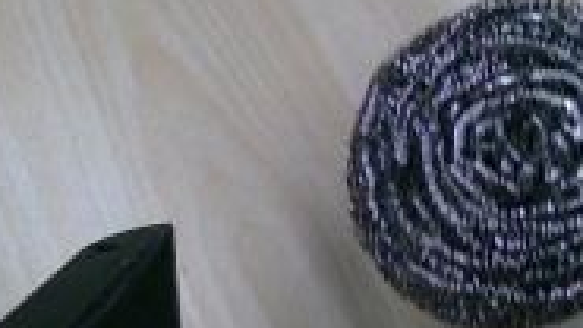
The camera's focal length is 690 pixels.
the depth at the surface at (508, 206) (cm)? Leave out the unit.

10.6

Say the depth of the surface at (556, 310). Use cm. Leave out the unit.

10.7

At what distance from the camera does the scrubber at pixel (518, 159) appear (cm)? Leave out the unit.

10.7

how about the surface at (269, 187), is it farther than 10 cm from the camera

yes

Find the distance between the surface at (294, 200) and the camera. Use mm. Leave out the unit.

153

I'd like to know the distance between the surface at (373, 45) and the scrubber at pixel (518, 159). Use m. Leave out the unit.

0.063

